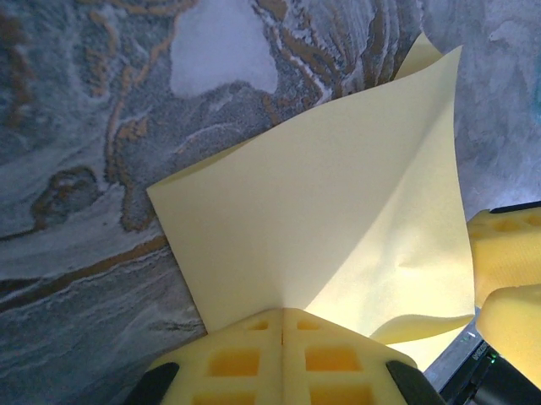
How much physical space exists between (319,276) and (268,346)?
0.029 m

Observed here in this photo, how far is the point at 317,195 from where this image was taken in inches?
3.18

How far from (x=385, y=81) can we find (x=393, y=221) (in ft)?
0.144

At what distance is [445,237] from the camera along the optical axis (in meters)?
0.120

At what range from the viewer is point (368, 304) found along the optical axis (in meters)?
0.115

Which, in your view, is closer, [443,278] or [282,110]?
[282,110]

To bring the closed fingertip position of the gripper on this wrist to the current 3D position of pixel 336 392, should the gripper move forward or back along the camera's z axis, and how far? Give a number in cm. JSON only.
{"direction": "back", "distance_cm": 3.4}

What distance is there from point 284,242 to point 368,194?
1.18 inches

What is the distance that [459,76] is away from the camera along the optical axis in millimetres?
112

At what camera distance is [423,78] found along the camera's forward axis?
0.091m

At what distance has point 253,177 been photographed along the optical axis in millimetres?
67

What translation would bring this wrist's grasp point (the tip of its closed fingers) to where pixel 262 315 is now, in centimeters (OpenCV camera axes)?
(-0.4, -0.6, -0.9)

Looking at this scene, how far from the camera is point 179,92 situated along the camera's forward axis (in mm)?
52

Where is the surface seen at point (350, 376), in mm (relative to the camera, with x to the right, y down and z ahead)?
(13, 31, 59)

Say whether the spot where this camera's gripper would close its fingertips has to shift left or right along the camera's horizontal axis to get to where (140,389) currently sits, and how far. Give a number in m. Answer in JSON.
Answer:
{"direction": "left", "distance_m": 0.024}

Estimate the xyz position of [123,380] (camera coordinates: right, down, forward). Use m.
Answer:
(-0.030, 0.036, 0.066)

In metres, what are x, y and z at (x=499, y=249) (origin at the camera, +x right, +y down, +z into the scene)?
(0.081, 0.017, 0.119)

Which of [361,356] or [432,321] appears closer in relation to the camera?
[361,356]

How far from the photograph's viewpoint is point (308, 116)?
0.072m

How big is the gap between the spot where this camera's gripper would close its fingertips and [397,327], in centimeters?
6.6

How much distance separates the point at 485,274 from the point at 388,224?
51 millimetres

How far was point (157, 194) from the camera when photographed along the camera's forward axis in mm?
56

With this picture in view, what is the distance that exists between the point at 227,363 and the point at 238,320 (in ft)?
0.034

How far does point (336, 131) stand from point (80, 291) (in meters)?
0.061

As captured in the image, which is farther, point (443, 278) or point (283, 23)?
point (443, 278)
